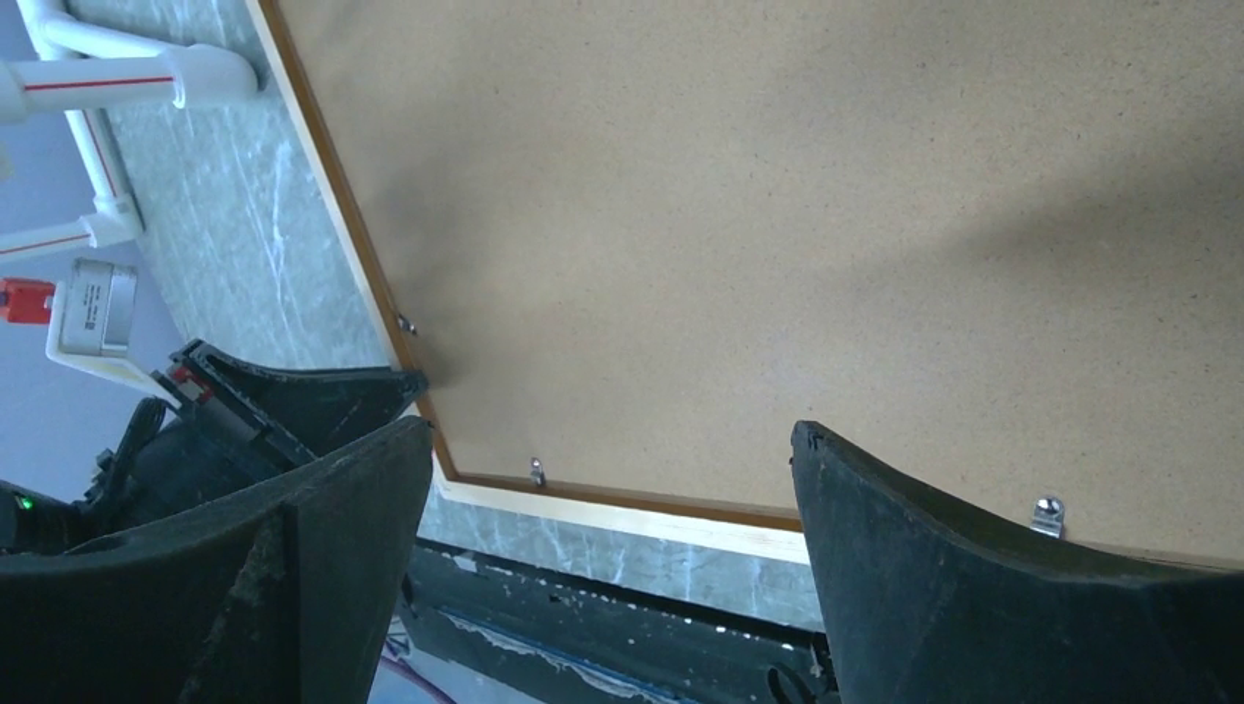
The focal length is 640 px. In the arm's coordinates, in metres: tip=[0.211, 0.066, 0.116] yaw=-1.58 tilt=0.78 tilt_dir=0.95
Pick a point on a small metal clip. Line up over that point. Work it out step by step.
Small metal clip: at (1048, 509)
Going straight down, the gripper lands at: (812, 298)
Error right in the image ≈ 0.085 m
Error up in the image ≈ -0.050 m
Image right, in the arm's axes = (cos(yaw), sin(yaw)) = (cos(-1.58), sin(-1.58)) = (-0.009, -1.000)
Image up, in the arm's axes = (-sin(yaw), cos(yaw)) = (1.000, -0.009)
Move = error right × image right + error up × image up = 0.085 × (-0.009, -1.000) + (-0.050) × (1.000, -0.009) = (-0.051, -0.085) m
Target = tip + move = (0.211, 0.066) + (-0.051, -0.085) = (0.160, -0.019) m
Distance to move = √((-0.051)² + (-0.085)²) = 0.099 m
Already lined up (within 0.02 m)? 0.099 ≥ 0.02, so no
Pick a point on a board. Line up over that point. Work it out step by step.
Board: at (740, 219)
Going straight down, the gripper lands at: (812, 298)
Error right in the image ≈ -0.031 m
Error up in the image ≈ 0.024 m
Image right, in the arm's axes = (cos(yaw), sin(yaw)) = (cos(-1.58), sin(-1.58)) = (-0.009, -1.000)
Image up, in the arm's axes = (-sin(yaw), cos(yaw)) = (1.000, -0.009)
Move = error right × image right + error up × image up = -0.031 × (-0.009, -1.000) + 0.024 × (1.000, -0.009) = (0.024, 0.031) m
Target = tip + move = (0.211, 0.066) + (0.024, 0.031) = (0.235, 0.097) m
Distance to move = √(0.024² + 0.031²) = 0.039 m
Already lined up (within 0.02 m)? 0.039 ≥ 0.02, so no
